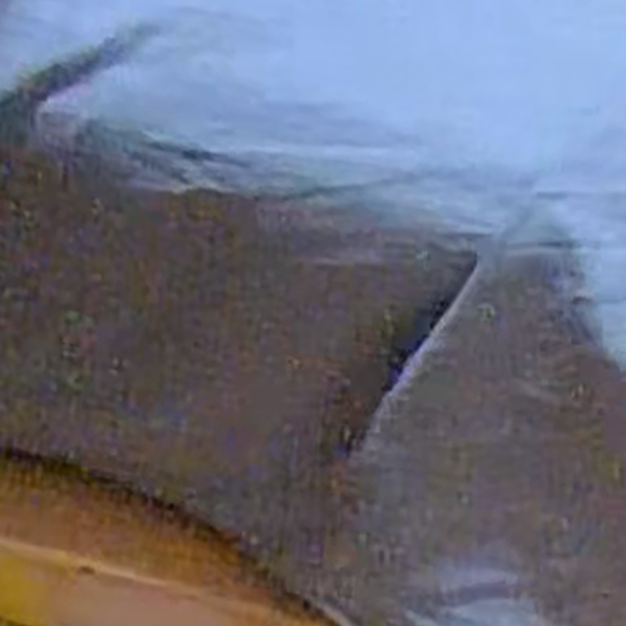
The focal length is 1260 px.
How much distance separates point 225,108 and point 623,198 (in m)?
0.16

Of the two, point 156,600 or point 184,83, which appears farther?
point 156,600

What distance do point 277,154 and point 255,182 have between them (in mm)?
14

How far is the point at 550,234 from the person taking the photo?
45.3 cm

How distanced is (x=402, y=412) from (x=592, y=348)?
0.297 feet

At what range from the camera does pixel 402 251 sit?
47.7 centimetres

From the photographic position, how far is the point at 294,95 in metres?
0.50

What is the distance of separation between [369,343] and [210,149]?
10.0 cm

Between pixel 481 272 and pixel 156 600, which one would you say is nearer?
pixel 481 272

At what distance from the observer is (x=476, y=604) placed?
21.36 inches

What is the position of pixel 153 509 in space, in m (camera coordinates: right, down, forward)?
(-0.078, 0.095, 0.635)

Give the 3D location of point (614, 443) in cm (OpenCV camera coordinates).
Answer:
(11.3, 4.9, 47.5)

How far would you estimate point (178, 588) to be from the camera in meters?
0.64

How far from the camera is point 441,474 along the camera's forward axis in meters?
0.52

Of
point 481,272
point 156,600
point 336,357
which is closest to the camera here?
point 481,272

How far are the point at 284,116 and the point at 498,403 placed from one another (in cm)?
14.0

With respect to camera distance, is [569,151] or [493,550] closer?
[569,151]

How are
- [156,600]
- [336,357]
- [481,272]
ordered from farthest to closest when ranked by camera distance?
[156,600] → [336,357] → [481,272]

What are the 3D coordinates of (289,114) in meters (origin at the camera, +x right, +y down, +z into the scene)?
(-0.009, -0.078, 0.494)

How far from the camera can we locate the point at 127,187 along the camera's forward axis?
1.640 ft

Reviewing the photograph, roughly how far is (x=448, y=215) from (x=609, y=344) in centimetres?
7.6

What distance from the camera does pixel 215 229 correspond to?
1.630 feet

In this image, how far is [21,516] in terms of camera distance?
647mm
